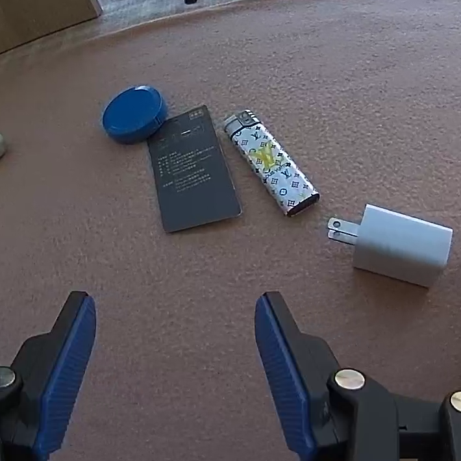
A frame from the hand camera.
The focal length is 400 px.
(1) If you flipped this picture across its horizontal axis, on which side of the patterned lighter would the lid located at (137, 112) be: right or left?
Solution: left
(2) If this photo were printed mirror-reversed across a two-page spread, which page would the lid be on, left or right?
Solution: right
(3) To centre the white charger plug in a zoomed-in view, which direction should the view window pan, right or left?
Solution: right
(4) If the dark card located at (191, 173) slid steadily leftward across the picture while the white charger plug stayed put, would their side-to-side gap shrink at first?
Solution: no
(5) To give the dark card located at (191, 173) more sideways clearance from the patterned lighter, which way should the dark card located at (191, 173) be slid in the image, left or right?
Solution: left
